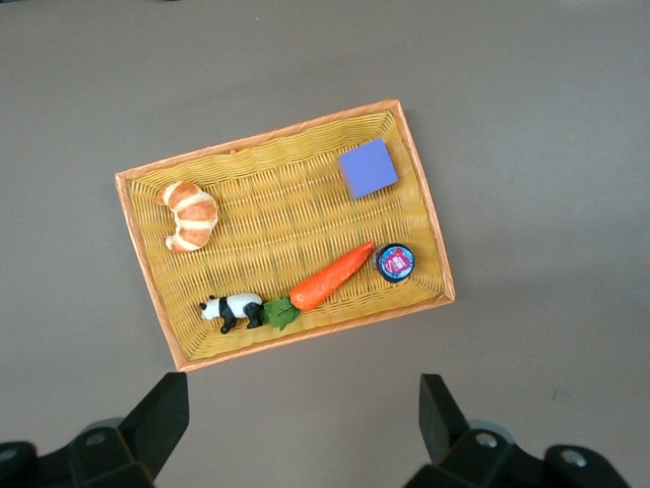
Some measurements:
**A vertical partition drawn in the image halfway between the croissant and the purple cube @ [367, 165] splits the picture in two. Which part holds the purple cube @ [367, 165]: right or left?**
right

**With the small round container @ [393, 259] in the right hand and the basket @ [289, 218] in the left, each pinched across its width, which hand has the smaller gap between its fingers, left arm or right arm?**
right arm

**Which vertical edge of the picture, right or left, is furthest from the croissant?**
right

